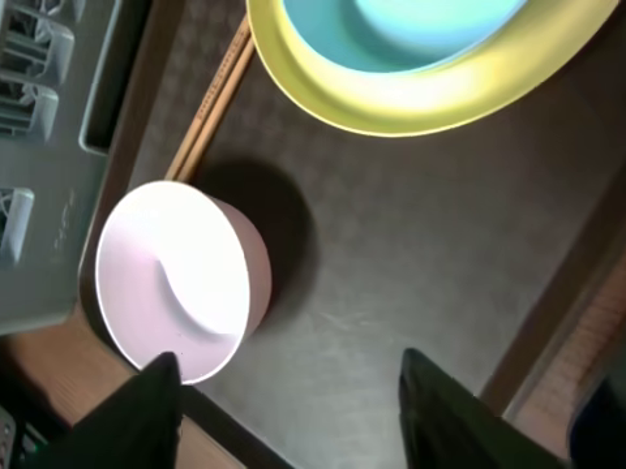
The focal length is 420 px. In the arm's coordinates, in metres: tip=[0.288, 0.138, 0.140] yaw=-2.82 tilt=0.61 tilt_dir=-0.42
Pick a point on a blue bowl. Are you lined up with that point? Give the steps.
Blue bowl: pixel (382, 37)
Going straight down, the gripper lands at: (412, 290)
Error right in the image ≈ -0.016 m
Error up in the image ≈ 0.136 m
Image right, in the arm's axes = (cos(yaw), sin(yaw)) = (cos(-2.82), sin(-2.82)) = (-0.949, -0.316)
Image up, in the arm's axes = (-sin(yaw), cos(yaw)) = (0.316, -0.949)
Move = error right * image right + error up * image up = -0.016 * (-0.949, -0.316) + 0.136 * (0.316, -0.949) = (0.058, -0.124) m
Target = tip + move = (0.288, 0.138) + (0.058, -0.124) = (0.346, 0.014) m
Length of the move = sqrt(0.058^2 + (-0.124)^2) = 0.137 m
Lined up (within 0.02 m)? 0.137 >= 0.02, so no
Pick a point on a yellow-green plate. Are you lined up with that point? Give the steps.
Yellow-green plate: pixel (385, 104)
Going straight down, the gripper lands at: (412, 290)
Error right in the image ≈ -0.014 m
Error up in the image ≈ 0.100 m
Image right, in the arm's axes = (cos(yaw), sin(yaw)) = (cos(-2.82), sin(-2.82)) = (-0.949, -0.316)
Image up, in the arm's axes = (-sin(yaw), cos(yaw)) = (0.316, -0.949)
Move = error right * image right + error up * image up = -0.014 * (-0.949, -0.316) + 0.100 * (0.316, -0.949) = (0.045, -0.090) m
Target = tip + move = (0.288, 0.138) + (0.045, -0.090) = (0.333, 0.048) m
Length of the move = sqrt(0.045^2 + (-0.090)^2) = 0.101 m
Lined up (within 0.02 m)? 0.101 >= 0.02, so no
